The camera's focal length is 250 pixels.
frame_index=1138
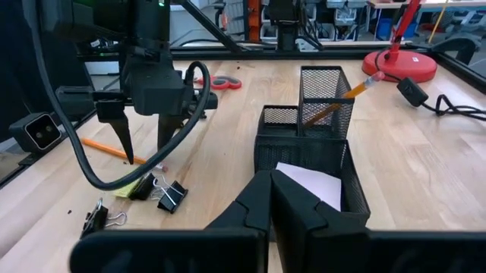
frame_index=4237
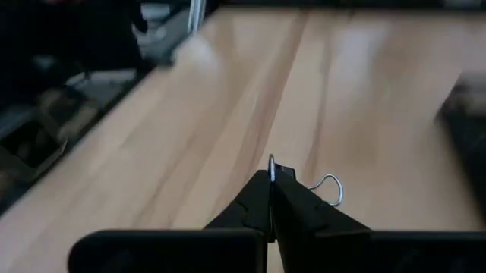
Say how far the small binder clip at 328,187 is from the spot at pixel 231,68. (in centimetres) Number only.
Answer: 20.3
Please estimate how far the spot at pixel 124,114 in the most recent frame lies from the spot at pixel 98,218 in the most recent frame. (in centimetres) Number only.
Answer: 12.6
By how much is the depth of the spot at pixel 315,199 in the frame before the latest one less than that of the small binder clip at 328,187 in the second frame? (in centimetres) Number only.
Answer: 11.6
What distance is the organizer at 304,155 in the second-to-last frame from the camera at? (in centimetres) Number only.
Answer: 29.0
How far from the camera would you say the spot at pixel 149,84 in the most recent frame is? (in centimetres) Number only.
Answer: 31.4
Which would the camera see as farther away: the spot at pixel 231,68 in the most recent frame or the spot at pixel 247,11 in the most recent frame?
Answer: spot at pixel 247,11 in the most recent frame
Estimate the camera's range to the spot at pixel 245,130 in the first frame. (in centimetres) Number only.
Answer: 40.0
